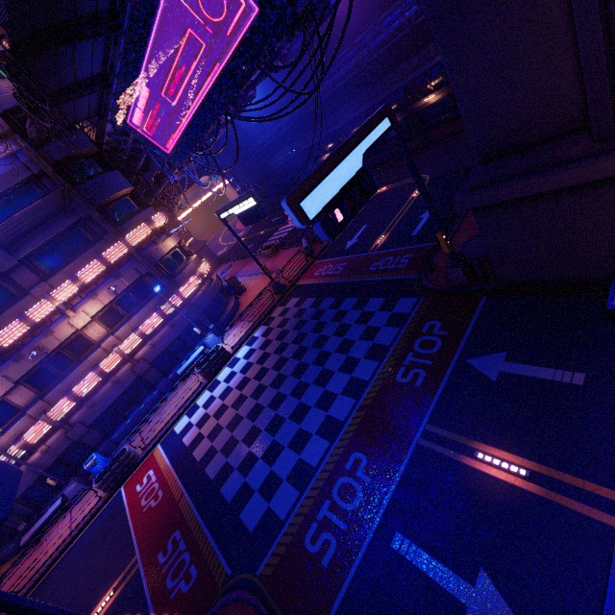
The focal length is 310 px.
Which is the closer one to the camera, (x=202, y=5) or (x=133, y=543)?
(x=202, y=5)

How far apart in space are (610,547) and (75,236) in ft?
84.7

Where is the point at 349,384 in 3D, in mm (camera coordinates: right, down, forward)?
(1681, 3111, 12367)

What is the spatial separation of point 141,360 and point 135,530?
33.9 feet

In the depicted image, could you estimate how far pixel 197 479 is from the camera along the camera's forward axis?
44.6ft

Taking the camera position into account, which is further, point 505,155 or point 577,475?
point 505,155

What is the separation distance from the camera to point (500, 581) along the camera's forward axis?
6.05 meters

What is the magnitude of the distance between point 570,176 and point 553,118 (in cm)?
145

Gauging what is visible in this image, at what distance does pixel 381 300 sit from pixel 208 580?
12.6m

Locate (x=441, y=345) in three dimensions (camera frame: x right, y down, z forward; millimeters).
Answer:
(4843, 1371, 11109)

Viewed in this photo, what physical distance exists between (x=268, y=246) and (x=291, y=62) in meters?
21.7

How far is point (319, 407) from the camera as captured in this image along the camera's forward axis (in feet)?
40.7

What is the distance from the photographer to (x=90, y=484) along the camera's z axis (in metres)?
18.5

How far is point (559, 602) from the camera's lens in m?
5.46

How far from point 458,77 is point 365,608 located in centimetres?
1302

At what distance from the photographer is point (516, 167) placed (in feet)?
27.4

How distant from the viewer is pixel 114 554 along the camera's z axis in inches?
517

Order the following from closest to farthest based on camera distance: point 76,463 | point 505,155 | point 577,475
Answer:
point 577,475 < point 505,155 < point 76,463

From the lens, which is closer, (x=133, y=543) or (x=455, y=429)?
(x=455, y=429)

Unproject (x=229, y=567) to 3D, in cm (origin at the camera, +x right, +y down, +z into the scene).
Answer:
(-246, 815, 964)

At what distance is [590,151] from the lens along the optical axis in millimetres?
7164

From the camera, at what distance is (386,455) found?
9289 mm

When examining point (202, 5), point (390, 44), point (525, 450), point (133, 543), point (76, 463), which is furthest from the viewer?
point (390, 44)
